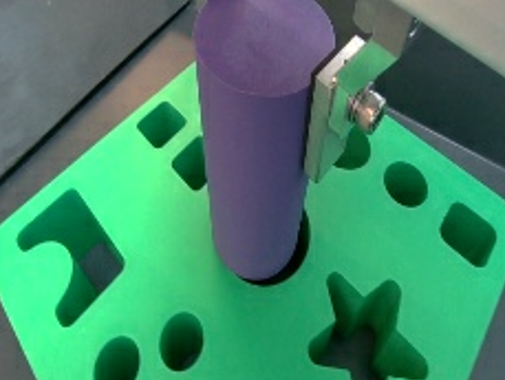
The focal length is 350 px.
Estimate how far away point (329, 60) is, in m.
0.114
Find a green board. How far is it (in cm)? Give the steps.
Location: (115, 292)
Edge pixels: (1, 226), (477, 349)
Size in the image = √((477 − 1)² + (349 − 226)²) = 492 px
Physical size ≈ 26.5 cm
Distance from the camera = focal length × physical size / size in the image = 350 × 26.5 / 492 = 18.9 cm
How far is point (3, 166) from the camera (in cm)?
27.7
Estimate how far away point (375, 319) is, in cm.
21.2
